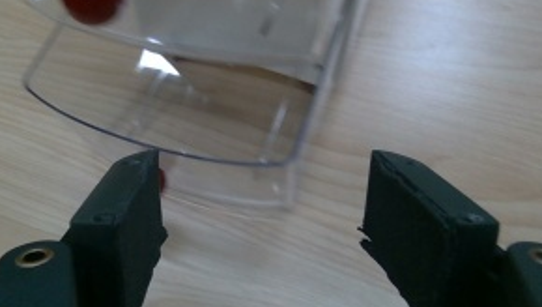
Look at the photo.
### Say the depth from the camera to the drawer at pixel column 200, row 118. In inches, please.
9.3

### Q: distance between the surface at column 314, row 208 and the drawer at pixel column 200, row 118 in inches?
3.4

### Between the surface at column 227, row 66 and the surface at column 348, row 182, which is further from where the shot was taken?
surface at column 227, row 66

